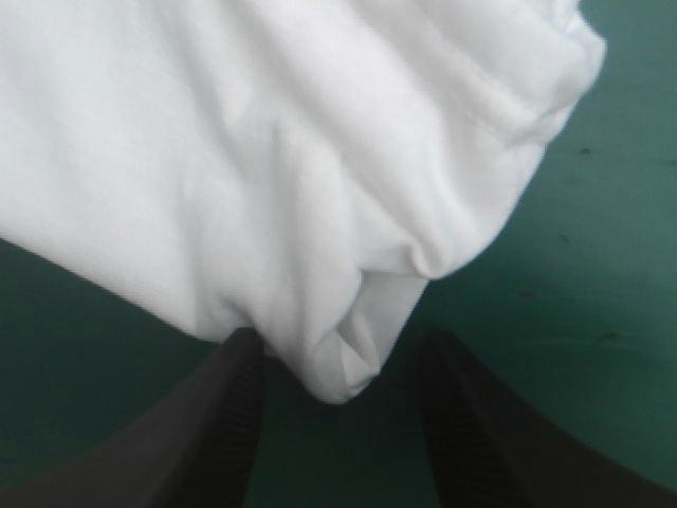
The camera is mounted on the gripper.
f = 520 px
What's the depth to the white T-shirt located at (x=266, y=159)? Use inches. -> around 4.5in
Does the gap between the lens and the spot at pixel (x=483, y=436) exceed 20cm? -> no
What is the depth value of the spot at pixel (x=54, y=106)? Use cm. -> around 12.2cm
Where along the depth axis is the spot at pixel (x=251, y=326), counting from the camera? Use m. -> around 0.121m
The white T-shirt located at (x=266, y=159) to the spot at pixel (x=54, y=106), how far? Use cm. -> around 5.2cm
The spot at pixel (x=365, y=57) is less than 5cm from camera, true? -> no
